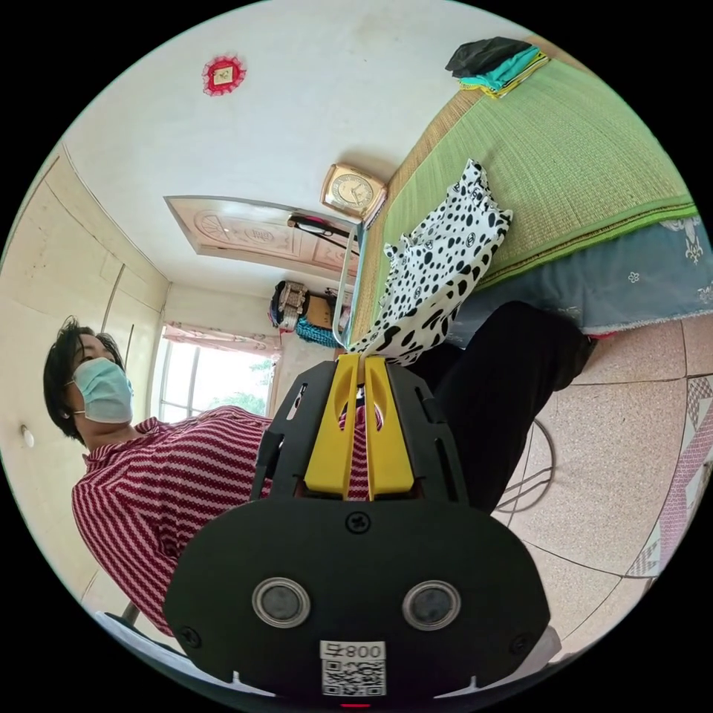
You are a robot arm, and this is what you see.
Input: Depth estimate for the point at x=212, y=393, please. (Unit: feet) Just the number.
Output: 7.4
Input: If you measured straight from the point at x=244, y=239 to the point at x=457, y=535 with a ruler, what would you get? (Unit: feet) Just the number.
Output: 6.3
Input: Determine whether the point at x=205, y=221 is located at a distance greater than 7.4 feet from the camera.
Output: no
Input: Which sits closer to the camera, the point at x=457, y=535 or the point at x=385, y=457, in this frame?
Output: point at x=457, y=535
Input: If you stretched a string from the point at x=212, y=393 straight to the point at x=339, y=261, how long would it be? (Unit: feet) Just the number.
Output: 7.2
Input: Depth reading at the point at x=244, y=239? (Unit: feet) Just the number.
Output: 4.4
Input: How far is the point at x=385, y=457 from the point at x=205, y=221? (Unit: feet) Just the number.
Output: 6.1
